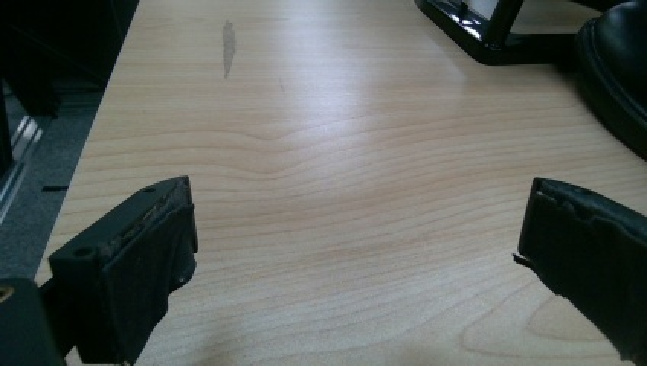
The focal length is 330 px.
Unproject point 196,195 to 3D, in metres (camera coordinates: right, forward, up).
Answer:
(-0.058, 0.149, -0.006)

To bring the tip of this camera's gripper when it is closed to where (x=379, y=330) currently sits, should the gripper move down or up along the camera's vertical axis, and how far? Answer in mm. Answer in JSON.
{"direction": "down", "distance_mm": 44}

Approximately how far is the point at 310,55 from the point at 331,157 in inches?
4.42

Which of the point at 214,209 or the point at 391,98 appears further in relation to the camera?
the point at 391,98

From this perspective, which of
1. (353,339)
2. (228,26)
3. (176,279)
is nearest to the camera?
(176,279)

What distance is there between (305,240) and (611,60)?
0.241 meters

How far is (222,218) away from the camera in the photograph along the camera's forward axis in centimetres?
14.2

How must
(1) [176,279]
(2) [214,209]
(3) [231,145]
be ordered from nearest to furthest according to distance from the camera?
(1) [176,279], (2) [214,209], (3) [231,145]

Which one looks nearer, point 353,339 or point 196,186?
point 353,339

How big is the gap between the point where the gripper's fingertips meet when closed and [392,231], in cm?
4.0

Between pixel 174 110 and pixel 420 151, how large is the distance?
0.141 metres

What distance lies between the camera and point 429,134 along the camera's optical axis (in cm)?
19.5

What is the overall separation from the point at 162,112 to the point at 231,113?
38 millimetres

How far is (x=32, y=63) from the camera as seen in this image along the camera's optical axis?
0.940m

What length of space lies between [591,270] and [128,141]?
18.8cm

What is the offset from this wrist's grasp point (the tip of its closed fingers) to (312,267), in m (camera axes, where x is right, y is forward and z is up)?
(-0.014, 0.016, -0.026)

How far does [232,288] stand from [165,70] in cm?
16.3

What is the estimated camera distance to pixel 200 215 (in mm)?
142

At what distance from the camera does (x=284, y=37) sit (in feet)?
0.871

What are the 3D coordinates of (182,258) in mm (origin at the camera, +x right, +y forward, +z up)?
(-36, 84, -19)

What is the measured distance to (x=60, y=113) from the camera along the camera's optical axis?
3.392 ft

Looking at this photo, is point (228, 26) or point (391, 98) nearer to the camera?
point (391, 98)

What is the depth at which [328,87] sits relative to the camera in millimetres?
220

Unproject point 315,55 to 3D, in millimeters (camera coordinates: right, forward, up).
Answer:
(-7, 249, 96)

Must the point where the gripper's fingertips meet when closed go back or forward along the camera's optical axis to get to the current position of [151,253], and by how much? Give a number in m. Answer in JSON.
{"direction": "back", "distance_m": 0.043}

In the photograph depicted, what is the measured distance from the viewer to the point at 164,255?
2.95 inches

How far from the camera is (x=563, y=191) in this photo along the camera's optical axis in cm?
6.6
